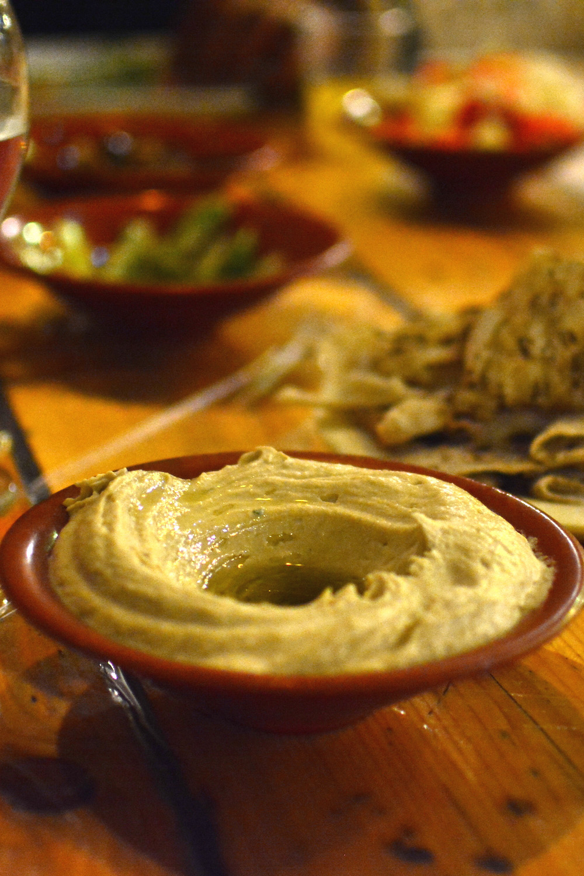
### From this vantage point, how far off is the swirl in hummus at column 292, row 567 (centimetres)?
~39.2 centimetres

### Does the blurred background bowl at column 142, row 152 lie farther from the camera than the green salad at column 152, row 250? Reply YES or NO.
YES

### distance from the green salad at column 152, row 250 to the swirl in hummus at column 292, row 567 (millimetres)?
~256 millimetres

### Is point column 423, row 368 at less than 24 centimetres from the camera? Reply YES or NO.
NO

